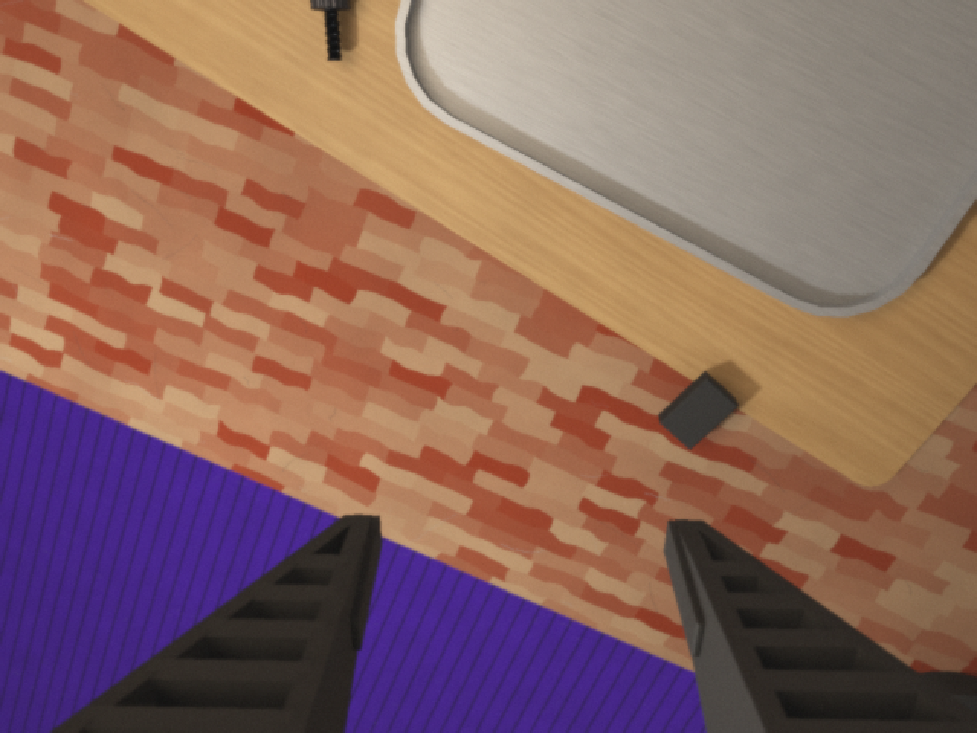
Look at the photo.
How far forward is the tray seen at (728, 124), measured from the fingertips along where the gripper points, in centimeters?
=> 30 centimetres in the pointing direction.
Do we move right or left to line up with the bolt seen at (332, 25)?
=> Easy: left.
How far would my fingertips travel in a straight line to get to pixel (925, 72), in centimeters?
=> The fingertips are 35 centimetres from pixel (925, 72).
